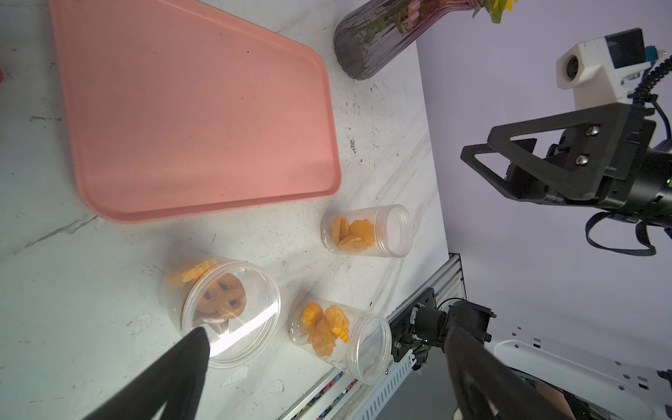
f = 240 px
### camera frame is x right, y down, z forward. where is the jar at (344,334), in inches?
(0.6, 5.1, 10.2)

